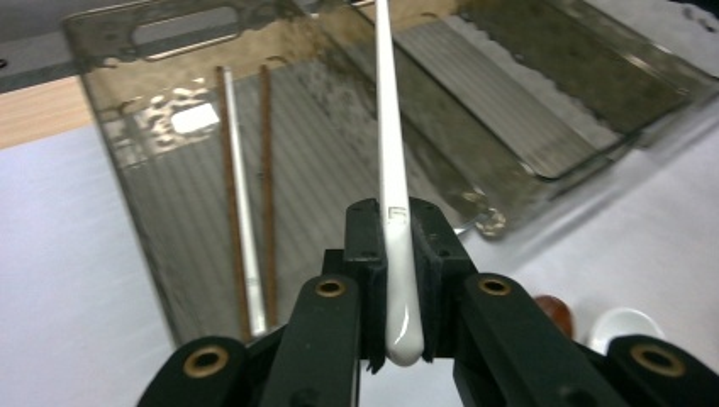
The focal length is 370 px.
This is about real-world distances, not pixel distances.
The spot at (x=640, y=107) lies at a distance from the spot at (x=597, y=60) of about 4.9 centimetres.
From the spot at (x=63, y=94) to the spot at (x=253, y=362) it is 38.0 centimetres.
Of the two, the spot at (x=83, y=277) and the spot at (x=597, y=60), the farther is the spot at (x=597, y=60).
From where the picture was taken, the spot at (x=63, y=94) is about 32.4 centimetres away.
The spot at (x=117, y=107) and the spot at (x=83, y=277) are 15.0 centimetres apart.
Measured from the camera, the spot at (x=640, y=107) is 27.4 centimetres away.
